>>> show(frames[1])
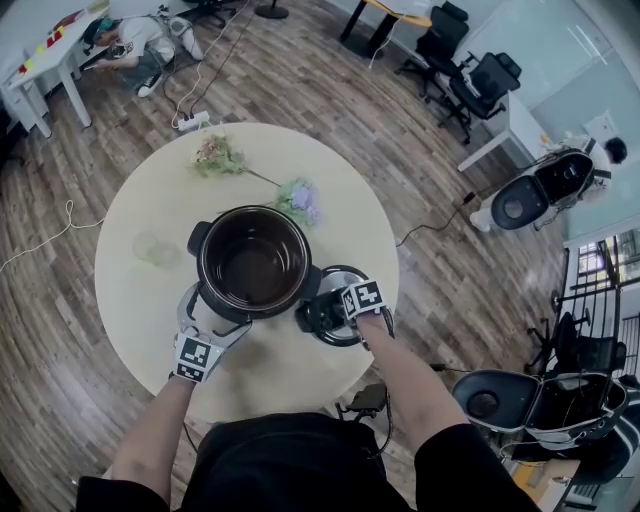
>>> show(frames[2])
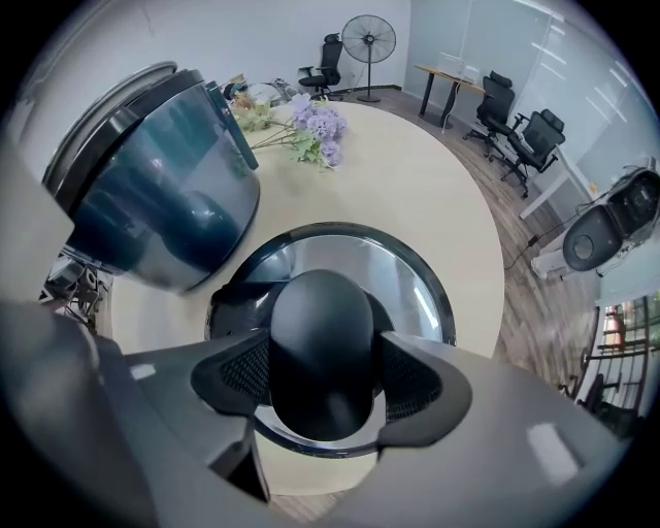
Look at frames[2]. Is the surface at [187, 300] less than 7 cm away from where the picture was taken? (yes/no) no
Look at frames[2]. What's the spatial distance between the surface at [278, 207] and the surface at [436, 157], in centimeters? I'd say 32.4 cm.
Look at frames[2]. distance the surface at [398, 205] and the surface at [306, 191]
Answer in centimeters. Somewhere around 14.3 cm.
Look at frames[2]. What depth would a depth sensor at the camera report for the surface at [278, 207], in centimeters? The camera is 23.1 cm from the surface at [278, 207].
